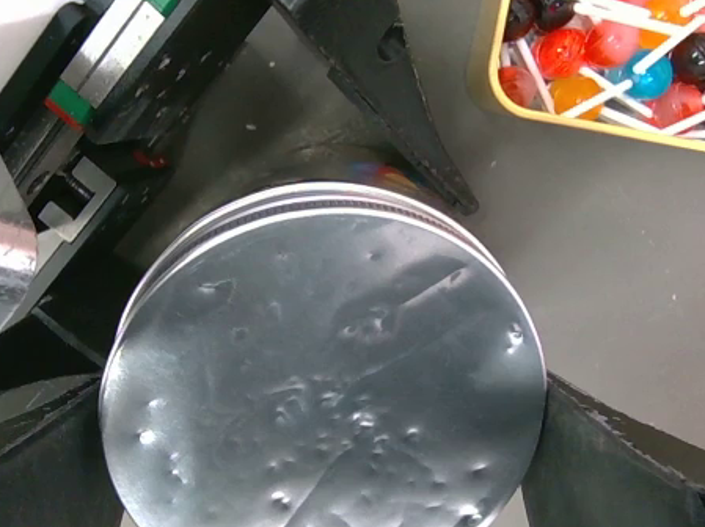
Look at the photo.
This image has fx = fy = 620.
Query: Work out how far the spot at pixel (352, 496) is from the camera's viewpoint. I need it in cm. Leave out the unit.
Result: 11.6
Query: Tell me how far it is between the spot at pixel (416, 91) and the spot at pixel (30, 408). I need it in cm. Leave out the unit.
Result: 11.1
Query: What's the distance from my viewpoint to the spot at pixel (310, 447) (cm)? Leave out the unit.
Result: 11.3
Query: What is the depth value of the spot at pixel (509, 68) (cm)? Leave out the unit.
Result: 18.5
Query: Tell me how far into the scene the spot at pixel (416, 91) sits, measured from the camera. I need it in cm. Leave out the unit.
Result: 15.4
